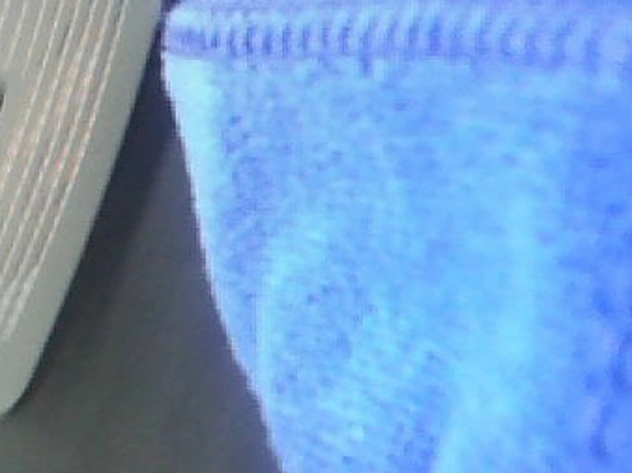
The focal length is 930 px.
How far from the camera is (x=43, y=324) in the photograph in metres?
0.636

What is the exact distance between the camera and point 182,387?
1.836 feet

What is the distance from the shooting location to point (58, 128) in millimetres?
608

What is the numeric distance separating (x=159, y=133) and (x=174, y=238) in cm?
7.2

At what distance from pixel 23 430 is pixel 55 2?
276 mm

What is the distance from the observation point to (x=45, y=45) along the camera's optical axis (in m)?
0.596

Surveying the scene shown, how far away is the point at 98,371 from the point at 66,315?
52 millimetres

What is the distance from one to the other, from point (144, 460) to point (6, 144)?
0.211 meters

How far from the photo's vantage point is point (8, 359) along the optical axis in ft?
2.075

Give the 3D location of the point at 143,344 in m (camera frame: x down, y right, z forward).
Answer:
(0.067, -0.105, 0.587)

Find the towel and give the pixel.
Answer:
[560,258]

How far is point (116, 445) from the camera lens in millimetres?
583

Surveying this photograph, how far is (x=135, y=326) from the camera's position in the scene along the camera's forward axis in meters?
0.595

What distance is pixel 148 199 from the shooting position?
610 mm

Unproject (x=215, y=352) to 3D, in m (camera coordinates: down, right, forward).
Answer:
(0.067, -0.057, 0.549)
